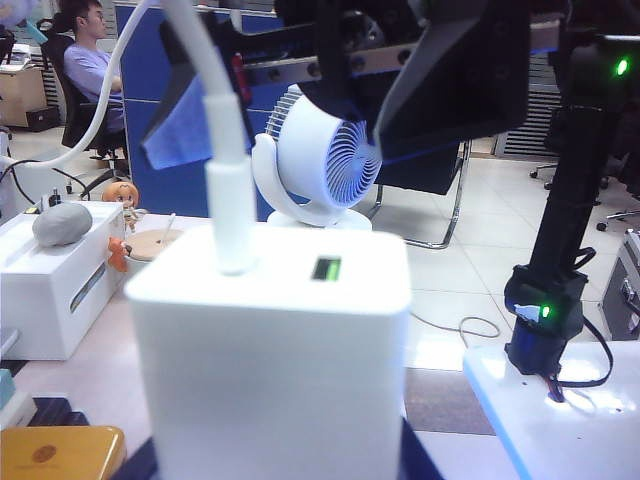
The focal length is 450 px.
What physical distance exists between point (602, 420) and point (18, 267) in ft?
2.247

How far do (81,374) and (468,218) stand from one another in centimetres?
310.5

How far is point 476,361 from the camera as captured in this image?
1.990 feet

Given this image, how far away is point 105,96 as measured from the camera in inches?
25.89

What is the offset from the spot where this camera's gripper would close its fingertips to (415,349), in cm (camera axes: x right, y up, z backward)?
(37.2, -41.4, -180.2)

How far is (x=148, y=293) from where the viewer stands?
0.067 metres

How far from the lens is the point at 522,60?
16.4 centimetres

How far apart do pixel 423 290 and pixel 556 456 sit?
188.7 cm

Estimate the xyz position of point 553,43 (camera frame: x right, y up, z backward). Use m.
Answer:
(0.087, 0.076, -0.176)

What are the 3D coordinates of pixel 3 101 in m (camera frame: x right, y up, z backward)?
(-3.204, 1.380, -4.473)

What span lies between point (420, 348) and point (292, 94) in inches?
55.13

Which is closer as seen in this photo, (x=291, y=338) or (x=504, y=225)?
(x=291, y=338)

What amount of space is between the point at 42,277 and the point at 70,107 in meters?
2.693

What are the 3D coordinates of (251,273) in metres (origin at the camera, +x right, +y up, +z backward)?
(-0.012, -0.005, -0.073)

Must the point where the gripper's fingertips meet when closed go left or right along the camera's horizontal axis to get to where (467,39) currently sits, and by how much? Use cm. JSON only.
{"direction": "right", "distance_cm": 5.4}

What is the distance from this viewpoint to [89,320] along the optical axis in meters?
0.607

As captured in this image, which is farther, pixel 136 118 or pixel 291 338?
pixel 136 118

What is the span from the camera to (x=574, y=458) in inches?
18.61

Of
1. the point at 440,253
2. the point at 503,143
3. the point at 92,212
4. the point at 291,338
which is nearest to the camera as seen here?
the point at 291,338

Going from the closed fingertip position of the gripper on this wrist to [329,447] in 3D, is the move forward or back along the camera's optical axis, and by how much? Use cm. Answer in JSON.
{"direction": "back", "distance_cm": 2.1}

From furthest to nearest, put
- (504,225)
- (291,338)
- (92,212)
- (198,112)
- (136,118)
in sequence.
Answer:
1. (504,225)
2. (136,118)
3. (92,212)
4. (198,112)
5. (291,338)

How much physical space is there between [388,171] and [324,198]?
2.045 meters

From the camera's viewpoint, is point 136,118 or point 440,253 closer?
point 136,118

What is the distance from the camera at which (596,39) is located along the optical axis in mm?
390

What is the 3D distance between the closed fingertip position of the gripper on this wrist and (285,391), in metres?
0.029

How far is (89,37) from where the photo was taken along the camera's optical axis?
2.779 m

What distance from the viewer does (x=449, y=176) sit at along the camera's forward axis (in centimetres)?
262.1
